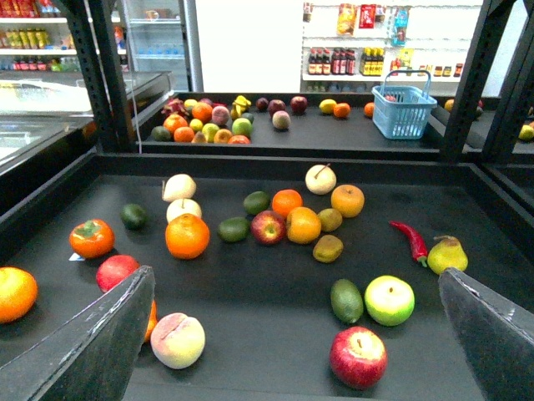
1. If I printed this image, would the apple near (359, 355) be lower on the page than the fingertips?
yes
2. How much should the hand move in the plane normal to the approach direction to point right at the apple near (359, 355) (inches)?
right 4.8 inches / down 13.8 inches
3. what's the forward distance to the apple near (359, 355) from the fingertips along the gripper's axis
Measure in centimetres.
22.4 centimetres
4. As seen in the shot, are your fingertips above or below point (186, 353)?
above
